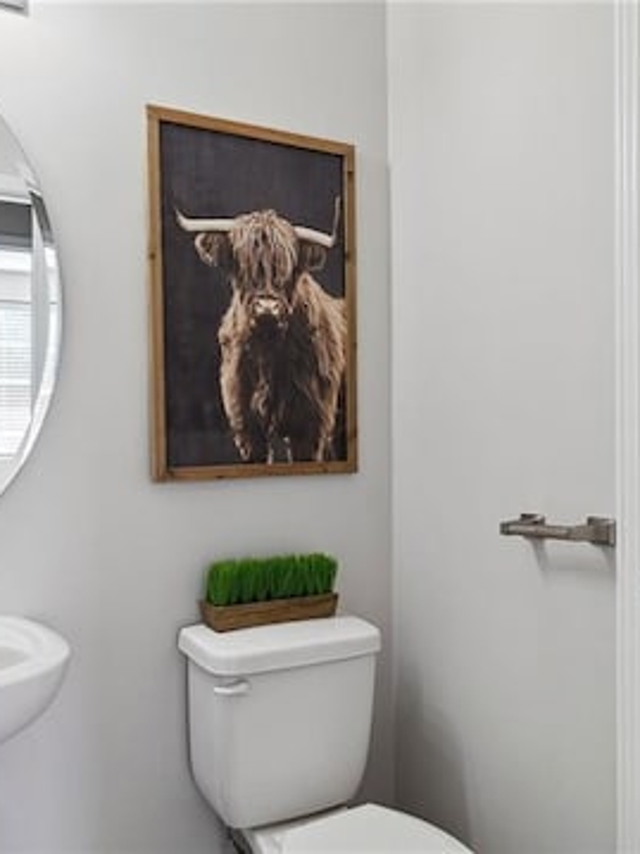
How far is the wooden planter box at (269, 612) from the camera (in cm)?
170.5
